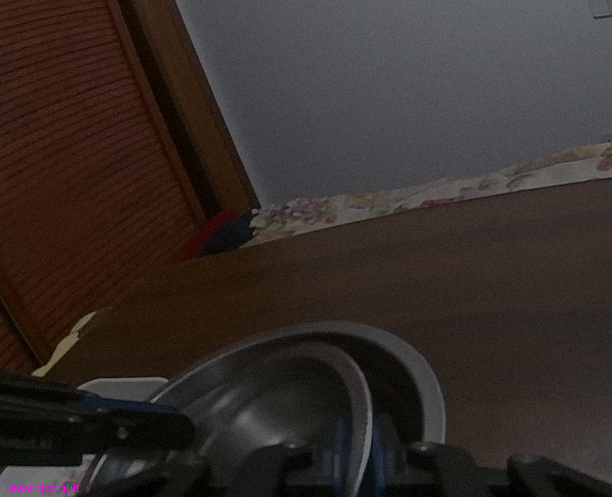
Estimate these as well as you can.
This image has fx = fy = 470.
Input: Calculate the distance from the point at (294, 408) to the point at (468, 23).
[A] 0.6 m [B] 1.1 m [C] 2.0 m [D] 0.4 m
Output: [C]
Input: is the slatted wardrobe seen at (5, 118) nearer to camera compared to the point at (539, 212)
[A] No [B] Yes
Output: [A]
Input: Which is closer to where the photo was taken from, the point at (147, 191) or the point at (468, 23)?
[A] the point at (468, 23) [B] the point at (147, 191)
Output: [B]
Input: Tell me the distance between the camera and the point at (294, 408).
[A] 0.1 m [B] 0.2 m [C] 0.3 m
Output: [B]
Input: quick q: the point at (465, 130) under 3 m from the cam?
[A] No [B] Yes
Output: [B]
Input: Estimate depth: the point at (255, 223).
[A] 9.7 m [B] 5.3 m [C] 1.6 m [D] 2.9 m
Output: [C]
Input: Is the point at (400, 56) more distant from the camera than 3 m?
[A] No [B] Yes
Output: [A]
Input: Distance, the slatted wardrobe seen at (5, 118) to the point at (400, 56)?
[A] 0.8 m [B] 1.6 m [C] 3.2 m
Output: [B]
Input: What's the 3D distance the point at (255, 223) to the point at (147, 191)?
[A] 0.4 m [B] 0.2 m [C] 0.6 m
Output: [A]
